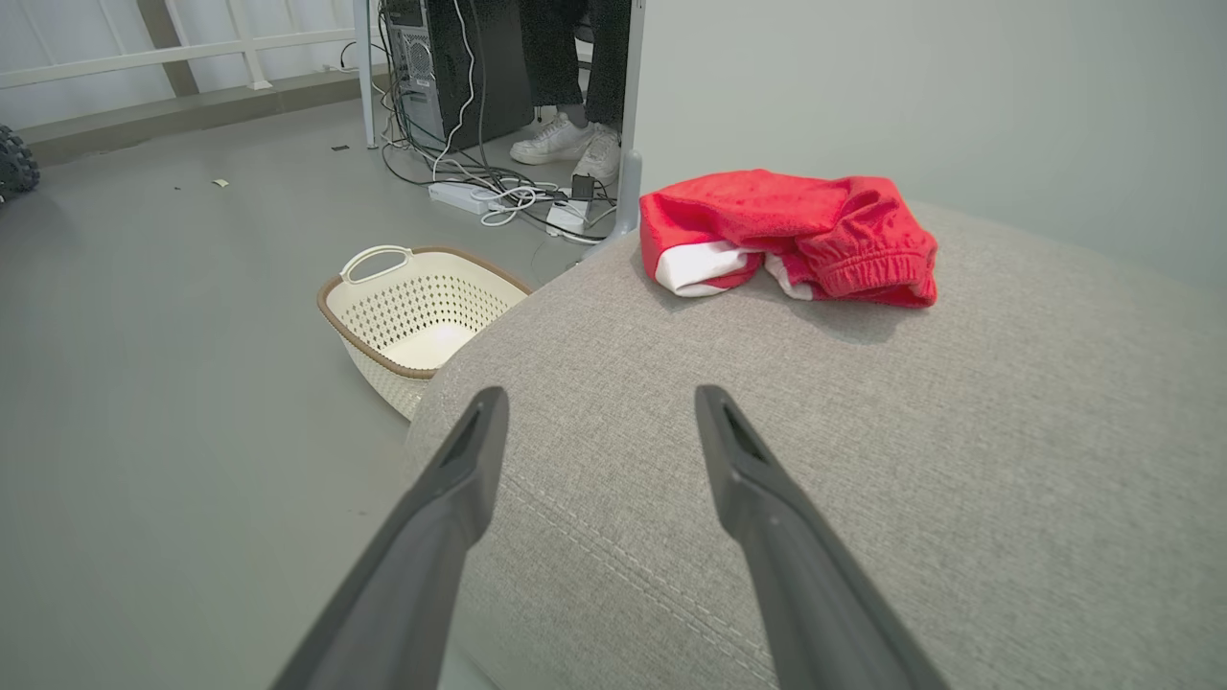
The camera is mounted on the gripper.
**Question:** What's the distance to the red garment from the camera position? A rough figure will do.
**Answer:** about 24 cm

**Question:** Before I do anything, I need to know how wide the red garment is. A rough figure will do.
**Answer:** about 7 cm

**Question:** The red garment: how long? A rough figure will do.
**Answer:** about 16 cm

